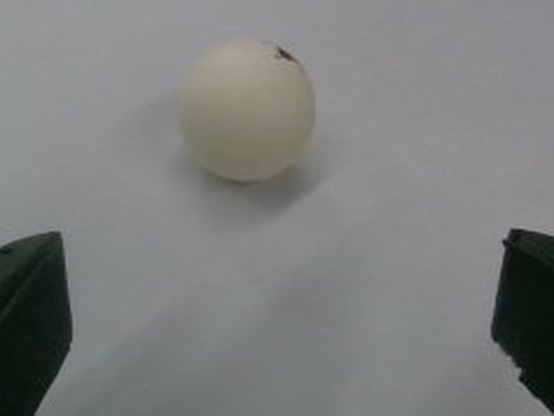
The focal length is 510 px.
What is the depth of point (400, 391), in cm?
12.3
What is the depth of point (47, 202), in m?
0.144
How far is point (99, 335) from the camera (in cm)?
12.3
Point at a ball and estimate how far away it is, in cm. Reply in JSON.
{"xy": [246, 108], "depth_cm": 13.0}
